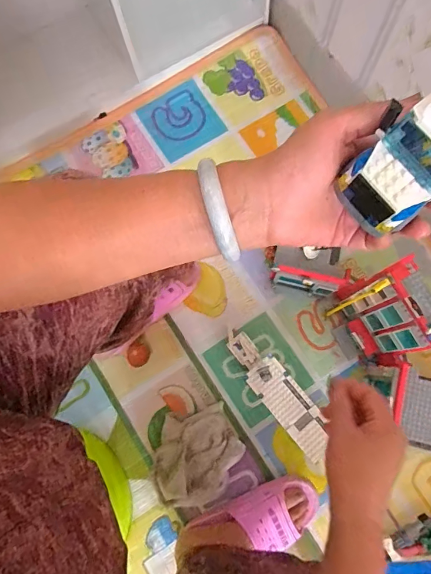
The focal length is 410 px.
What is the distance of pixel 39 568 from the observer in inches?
11.75

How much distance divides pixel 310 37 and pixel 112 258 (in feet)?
2.397

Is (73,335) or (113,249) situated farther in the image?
(73,335)

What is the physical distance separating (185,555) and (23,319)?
0.499m

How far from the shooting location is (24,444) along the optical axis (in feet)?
1.097

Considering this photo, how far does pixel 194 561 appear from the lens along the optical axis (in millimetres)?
609

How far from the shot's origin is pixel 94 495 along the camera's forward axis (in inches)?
15.07

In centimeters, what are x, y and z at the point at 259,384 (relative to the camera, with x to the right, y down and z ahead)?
(7.6, 16.4, 68.8)

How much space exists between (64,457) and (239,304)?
47.1 centimetres

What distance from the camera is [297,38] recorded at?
80.6 cm

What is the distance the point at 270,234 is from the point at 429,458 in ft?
2.147

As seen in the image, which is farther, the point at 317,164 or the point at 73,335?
the point at 73,335

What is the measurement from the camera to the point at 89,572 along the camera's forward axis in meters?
0.328

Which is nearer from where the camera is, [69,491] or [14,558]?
[14,558]

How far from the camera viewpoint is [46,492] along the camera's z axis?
33.3 centimetres

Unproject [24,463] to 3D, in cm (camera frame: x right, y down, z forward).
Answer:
(-14.4, 13.4, 32.7)

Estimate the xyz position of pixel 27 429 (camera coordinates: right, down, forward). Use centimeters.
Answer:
(-15.5, 11.8, 35.6)

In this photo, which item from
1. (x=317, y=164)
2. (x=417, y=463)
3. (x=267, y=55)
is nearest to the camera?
(x=317, y=164)

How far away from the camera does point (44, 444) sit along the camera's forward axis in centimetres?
35.1

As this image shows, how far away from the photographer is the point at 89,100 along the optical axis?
2.747 ft

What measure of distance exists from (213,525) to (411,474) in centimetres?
35.7

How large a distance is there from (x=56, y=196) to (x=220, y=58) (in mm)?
728

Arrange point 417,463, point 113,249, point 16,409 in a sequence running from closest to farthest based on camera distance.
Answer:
point 113,249 → point 16,409 → point 417,463
